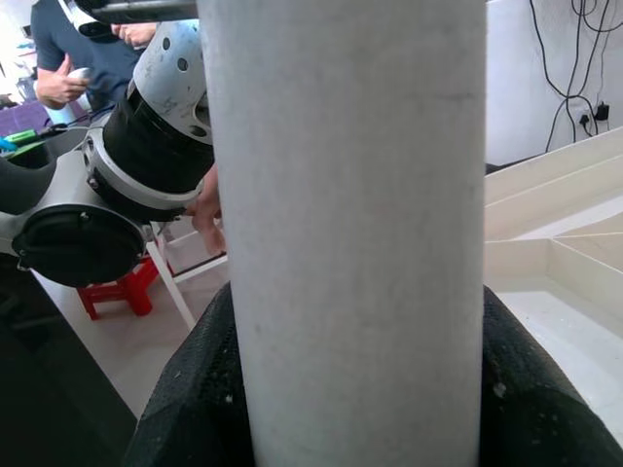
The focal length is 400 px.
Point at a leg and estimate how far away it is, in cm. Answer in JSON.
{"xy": [360, 224], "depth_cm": 5.5}
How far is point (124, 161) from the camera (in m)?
0.219
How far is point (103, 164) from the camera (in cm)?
22.2
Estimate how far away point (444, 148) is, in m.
0.055
